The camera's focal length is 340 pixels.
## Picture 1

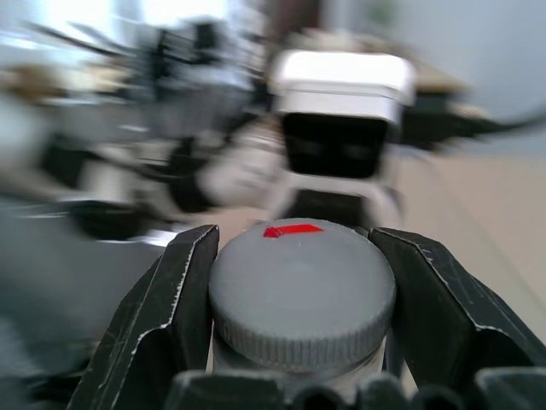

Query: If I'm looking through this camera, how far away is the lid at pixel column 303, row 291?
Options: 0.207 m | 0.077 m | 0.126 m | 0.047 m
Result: 0.077 m
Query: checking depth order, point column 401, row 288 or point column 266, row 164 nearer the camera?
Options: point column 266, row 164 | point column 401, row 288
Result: point column 401, row 288
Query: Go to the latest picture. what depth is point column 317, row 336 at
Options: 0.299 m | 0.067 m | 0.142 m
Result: 0.067 m
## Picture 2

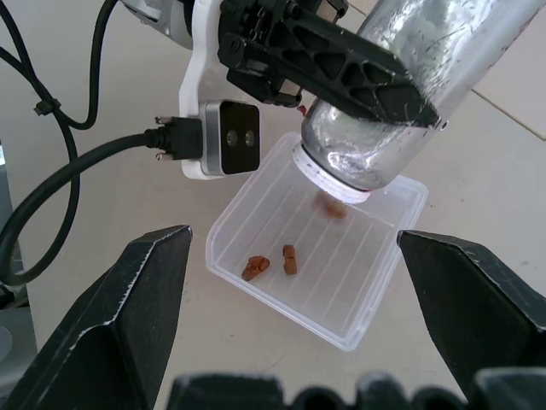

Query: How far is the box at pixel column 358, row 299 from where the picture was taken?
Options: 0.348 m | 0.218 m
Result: 0.218 m
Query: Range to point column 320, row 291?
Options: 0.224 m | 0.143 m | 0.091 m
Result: 0.224 m
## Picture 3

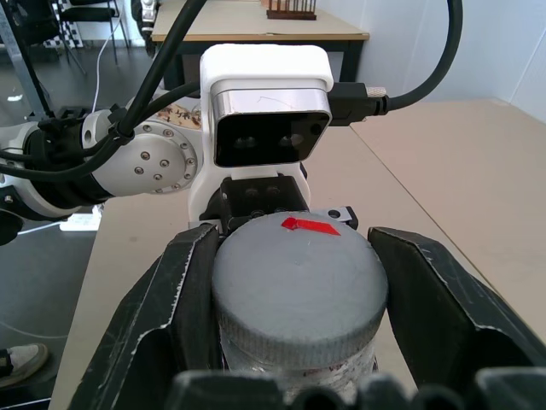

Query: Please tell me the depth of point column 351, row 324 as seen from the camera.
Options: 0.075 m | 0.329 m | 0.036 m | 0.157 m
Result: 0.075 m
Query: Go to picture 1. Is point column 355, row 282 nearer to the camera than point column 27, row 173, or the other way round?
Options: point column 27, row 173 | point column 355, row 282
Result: point column 355, row 282
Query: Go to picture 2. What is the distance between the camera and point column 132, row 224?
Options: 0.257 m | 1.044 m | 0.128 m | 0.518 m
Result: 0.257 m
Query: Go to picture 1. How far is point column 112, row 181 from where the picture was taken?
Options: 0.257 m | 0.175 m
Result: 0.257 m
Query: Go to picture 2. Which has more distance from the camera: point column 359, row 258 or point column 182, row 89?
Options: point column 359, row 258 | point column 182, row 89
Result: point column 359, row 258
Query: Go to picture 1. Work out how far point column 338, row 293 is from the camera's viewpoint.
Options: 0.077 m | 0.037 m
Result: 0.077 m
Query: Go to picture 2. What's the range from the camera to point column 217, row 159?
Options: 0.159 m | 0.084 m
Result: 0.159 m
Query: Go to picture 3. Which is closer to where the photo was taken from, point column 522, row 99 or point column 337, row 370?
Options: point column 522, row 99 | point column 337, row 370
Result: point column 337, row 370
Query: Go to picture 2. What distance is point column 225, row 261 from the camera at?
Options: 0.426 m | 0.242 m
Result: 0.242 m
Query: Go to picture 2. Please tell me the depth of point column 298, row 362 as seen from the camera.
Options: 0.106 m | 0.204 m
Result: 0.204 m
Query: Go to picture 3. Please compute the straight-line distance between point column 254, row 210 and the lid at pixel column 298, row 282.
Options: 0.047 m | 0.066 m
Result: 0.066 m
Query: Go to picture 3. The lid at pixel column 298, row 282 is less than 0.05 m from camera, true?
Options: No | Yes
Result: No
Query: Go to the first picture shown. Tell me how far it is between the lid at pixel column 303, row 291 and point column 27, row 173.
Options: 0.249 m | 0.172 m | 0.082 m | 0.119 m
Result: 0.249 m
